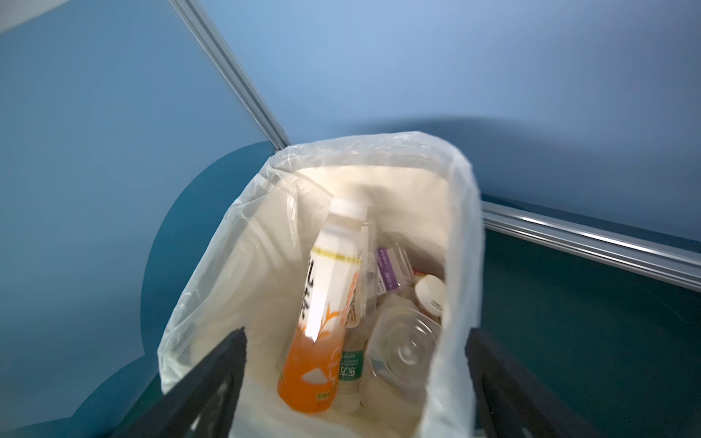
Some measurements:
Input: Is distance camera to the surface at (640,138) smaller than 20 cm?
Output: No
Input: From the camera's point of view, is the surface at (637,295) more than 60 cm away?
Output: No
Input: How far away from the viewer does the surface at (547,180) sit?
Output: Around 35.0 cm
Input: which one is more distant the surface at (160,47) or the surface at (595,133)
Output: The surface at (160,47)
